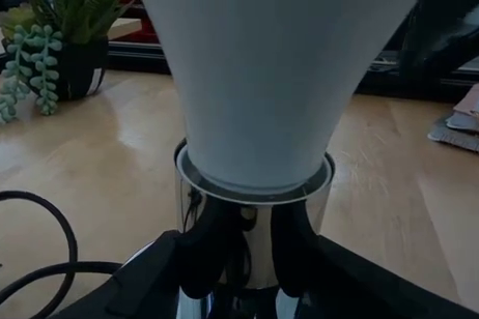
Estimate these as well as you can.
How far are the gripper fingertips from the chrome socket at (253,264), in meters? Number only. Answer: 0.023
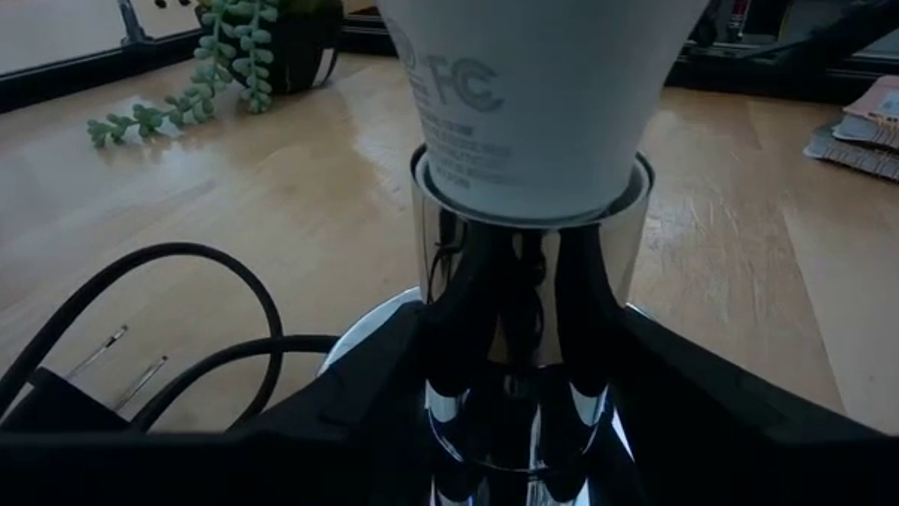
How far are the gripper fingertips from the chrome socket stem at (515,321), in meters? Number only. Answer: 0.028
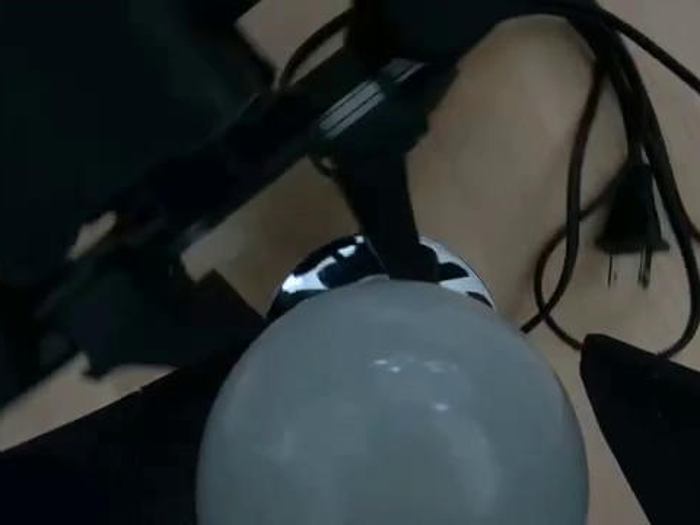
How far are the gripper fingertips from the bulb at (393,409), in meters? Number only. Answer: 0.043
